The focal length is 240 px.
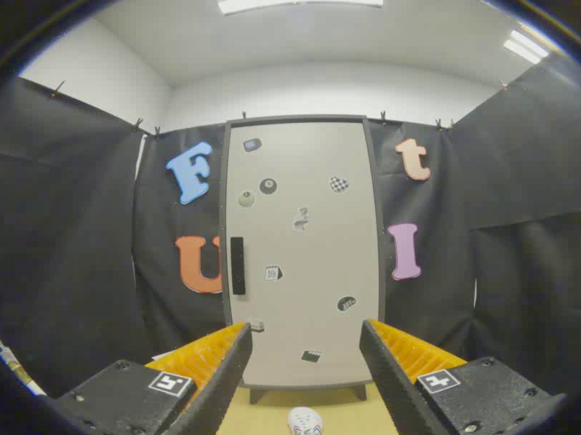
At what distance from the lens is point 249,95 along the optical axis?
172.9cm

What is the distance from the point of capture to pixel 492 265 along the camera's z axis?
747mm

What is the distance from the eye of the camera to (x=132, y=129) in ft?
3.81

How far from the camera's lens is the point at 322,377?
464 mm

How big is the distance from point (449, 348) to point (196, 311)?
4.592 feet

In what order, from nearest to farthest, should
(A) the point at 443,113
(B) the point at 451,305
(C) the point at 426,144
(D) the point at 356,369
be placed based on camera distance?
(D) the point at 356,369
(B) the point at 451,305
(C) the point at 426,144
(A) the point at 443,113

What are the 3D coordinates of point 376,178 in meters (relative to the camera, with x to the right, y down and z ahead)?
(0.206, -0.111, 0.536)

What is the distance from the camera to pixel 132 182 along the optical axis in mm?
1175

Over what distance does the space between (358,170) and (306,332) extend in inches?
18.19

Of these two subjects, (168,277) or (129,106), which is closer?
(168,277)

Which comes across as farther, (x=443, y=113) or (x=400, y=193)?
(x=443, y=113)

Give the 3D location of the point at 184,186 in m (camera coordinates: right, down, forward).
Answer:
(-0.586, -0.208, 1.213)

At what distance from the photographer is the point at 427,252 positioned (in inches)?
44.34

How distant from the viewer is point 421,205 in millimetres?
1148

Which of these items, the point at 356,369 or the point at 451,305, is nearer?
the point at 356,369

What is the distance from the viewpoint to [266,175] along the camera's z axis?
1.851ft

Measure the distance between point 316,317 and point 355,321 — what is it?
92 millimetres

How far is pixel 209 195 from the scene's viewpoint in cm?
118.1

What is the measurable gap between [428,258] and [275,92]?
5.877 feet

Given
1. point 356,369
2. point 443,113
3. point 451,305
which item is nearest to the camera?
point 356,369

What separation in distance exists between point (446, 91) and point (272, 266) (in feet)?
7.61

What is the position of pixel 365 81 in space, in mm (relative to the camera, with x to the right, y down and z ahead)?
(616, -1364, 1635)

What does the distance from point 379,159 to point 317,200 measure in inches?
34.07
